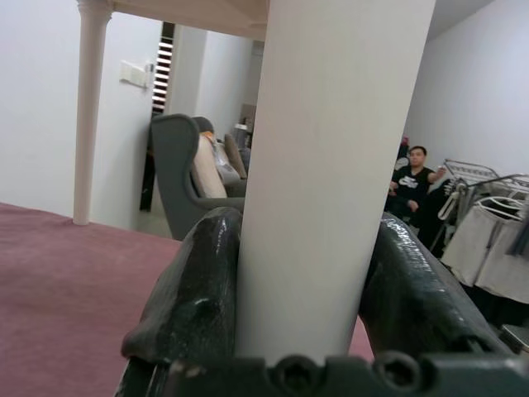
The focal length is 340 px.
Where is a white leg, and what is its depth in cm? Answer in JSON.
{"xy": [342, 59], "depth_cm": 6.2}
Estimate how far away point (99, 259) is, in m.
0.501
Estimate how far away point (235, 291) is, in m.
0.078
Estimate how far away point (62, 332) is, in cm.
33.6
